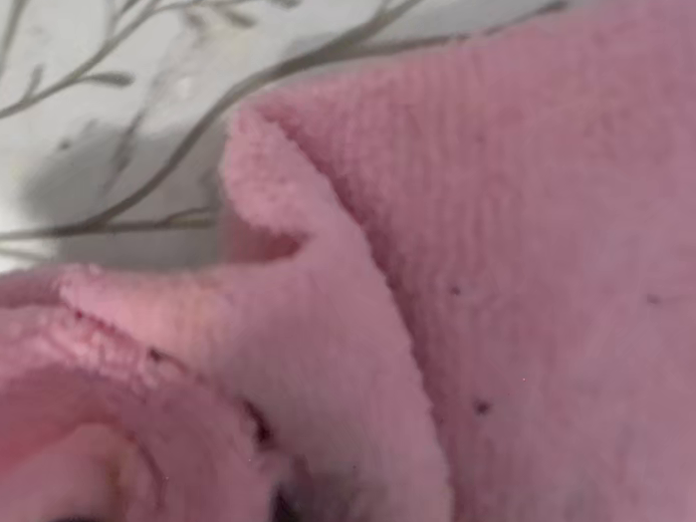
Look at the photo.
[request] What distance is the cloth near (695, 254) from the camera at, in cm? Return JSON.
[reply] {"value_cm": 10.5}
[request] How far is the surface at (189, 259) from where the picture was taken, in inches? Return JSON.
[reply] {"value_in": 4.2}
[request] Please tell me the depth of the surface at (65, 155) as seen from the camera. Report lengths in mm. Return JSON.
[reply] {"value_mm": 101}
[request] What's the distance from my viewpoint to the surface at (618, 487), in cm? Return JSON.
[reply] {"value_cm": 11.1}
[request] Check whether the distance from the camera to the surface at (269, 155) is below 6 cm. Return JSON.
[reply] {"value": false}
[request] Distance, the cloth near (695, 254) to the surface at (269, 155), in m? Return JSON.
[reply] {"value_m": 0.057}
